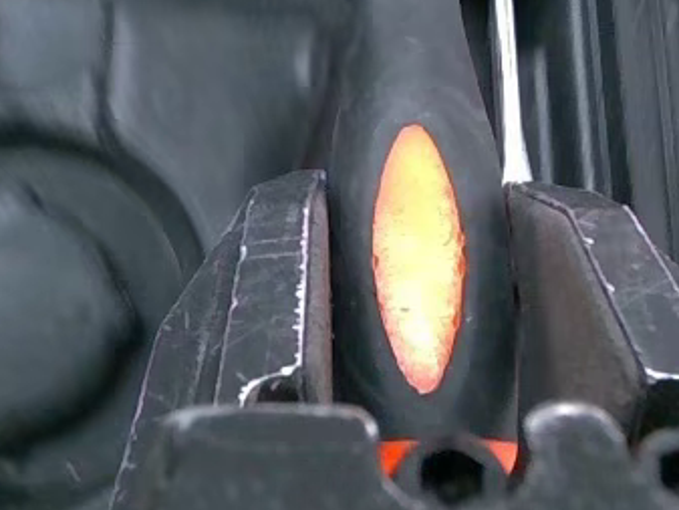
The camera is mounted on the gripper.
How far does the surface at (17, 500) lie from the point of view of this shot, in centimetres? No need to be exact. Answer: approx. 10 cm
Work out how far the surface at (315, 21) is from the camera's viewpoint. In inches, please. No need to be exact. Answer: approx. 5 in
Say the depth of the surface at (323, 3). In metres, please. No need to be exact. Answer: approx. 0.13 m
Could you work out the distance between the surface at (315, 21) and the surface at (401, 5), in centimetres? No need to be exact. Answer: approx. 3 cm
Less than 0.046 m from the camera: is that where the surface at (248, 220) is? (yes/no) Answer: no
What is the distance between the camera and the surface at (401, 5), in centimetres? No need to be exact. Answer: approx. 10 cm
